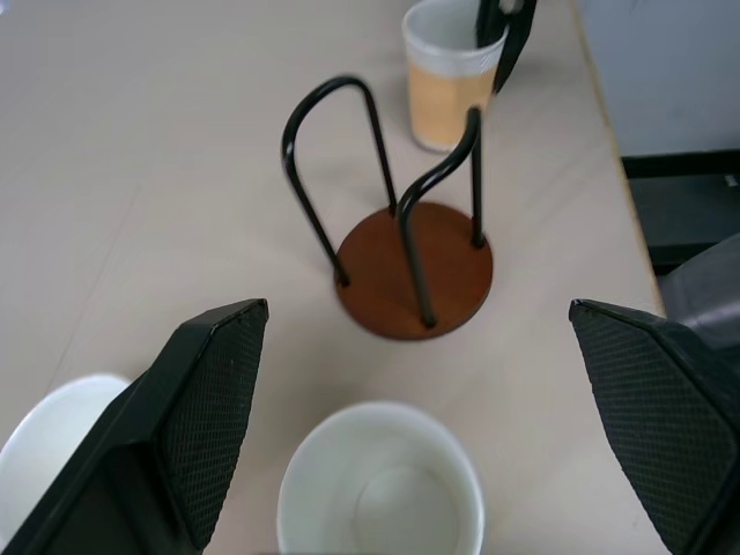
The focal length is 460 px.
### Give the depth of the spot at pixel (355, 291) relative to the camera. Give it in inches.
11.7 in.

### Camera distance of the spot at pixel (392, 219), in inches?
12.6 in.

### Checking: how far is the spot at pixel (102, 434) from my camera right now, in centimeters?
5.9 cm.

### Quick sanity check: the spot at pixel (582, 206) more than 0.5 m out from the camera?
No.

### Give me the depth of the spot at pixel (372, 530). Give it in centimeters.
23.2 cm.

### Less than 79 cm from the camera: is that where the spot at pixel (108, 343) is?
Yes.

